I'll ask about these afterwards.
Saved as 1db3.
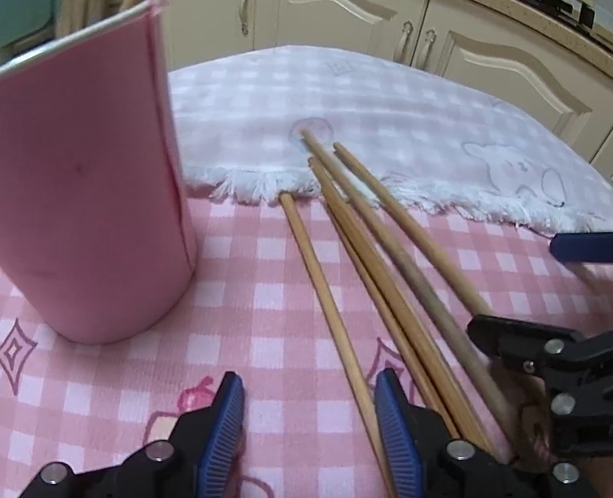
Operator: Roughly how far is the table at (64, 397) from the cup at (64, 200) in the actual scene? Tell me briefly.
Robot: Estimated: 3.2 in.
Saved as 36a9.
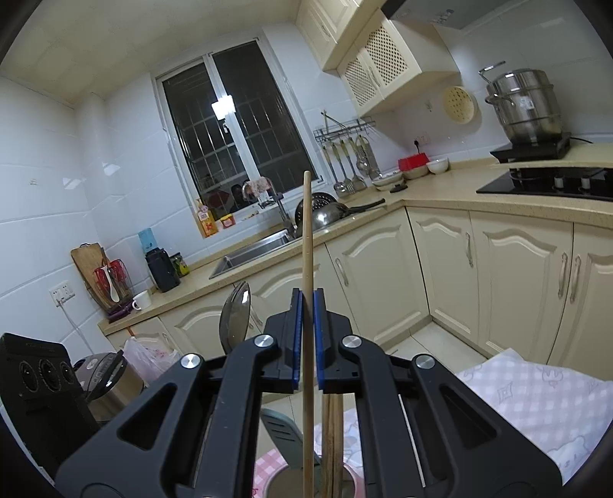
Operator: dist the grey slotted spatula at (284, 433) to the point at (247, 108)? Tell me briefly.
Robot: approx 69.6 in
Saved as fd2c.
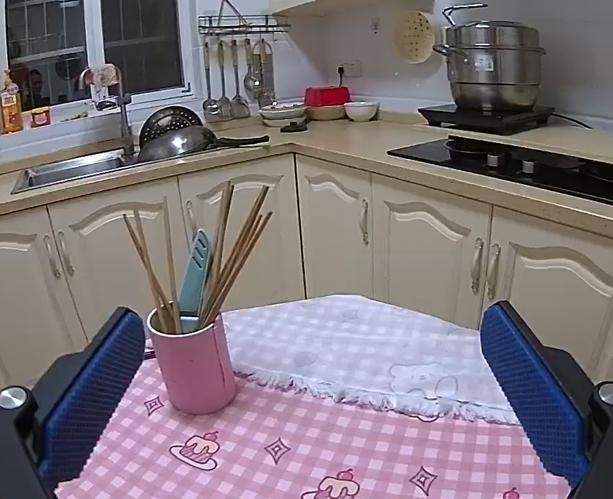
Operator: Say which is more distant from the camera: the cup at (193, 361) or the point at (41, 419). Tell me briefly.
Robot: The cup at (193, 361), it's more distant.
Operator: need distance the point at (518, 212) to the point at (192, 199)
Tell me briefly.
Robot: 38.3 in
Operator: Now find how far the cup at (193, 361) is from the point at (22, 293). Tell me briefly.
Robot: Straight line: 40.5 in.
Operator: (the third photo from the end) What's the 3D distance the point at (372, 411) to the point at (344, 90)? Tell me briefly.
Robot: Estimated: 8.8 in.
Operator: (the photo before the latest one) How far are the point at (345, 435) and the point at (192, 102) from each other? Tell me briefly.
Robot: About 76.0 in, straight-line.
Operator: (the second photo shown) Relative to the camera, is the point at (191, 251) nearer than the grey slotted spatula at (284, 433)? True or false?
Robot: false
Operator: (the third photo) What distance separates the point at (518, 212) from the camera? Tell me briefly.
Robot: Roughly 31.1 in from the viewpoint.
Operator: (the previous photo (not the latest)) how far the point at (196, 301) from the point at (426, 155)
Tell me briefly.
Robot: The distance is about 63.7 in.
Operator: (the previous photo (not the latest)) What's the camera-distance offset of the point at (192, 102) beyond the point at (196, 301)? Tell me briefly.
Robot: Depth difference is 18.0 in.
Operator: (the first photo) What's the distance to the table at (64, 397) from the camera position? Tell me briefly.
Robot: I'd estimate 4.3 in.
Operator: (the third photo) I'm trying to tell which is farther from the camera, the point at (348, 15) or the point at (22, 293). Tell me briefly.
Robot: It would be the point at (348, 15).
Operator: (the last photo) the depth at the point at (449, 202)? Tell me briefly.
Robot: Estimated at 37.5 in.
